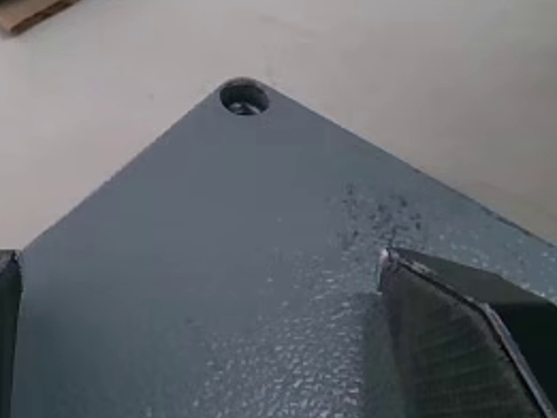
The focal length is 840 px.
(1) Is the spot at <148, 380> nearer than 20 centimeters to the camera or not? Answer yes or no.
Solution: yes
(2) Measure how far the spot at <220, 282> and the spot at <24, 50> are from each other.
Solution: 13.9 centimeters
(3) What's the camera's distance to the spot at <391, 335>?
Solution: 10.2 centimeters
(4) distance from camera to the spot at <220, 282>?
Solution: 10.6 centimeters
